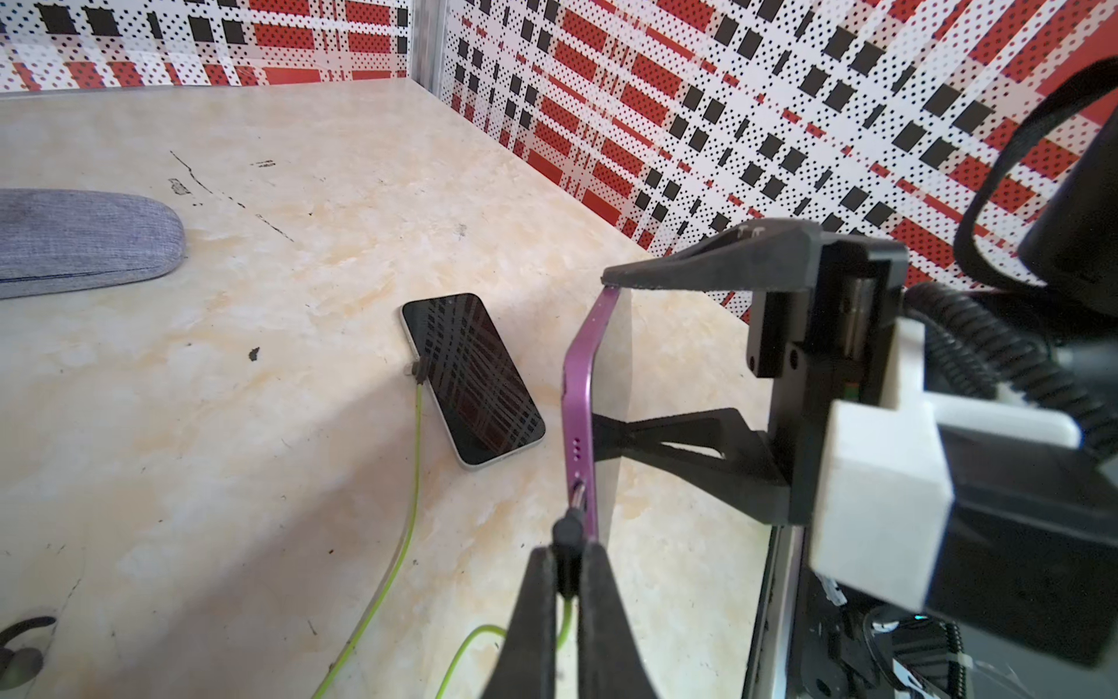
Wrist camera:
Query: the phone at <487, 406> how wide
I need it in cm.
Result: 7.0cm.
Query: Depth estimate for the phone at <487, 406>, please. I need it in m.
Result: 0.300m.
